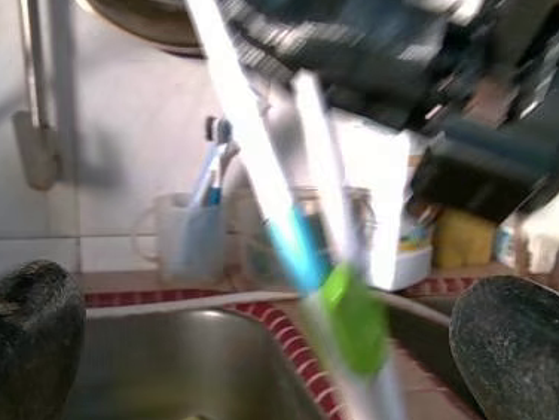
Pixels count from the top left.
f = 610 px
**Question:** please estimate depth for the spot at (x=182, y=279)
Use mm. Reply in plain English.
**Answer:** The camera is separated from the spot at (x=182, y=279) by 563 mm.

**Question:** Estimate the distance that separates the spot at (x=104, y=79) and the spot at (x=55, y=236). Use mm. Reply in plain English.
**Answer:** Going straight from the spot at (x=104, y=79) to the spot at (x=55, y=236) covers 161 mm.

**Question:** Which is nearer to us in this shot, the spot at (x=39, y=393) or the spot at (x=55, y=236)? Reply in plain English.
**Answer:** In the depth comparison of the spot at (x=39, y=393) and the spot at (x=55, y=236), the closer one is the spot at (x=39, y=393).

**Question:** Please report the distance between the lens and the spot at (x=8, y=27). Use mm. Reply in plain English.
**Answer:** Seen from the camera, the spot at (x=8, y=27) lies at a depth of 528 mm.

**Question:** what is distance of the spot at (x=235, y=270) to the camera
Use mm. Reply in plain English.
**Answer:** From the lens, the spot at (x=235, y=270) is about 576 mm away.

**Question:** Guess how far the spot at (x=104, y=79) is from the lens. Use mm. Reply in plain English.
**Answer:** Looking through the camera, the spot at (x=104, y=79) is about 564 mm away.

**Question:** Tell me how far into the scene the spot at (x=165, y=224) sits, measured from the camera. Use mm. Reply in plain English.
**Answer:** The depth of the spot at (x=165, y=224) is 557 mm.

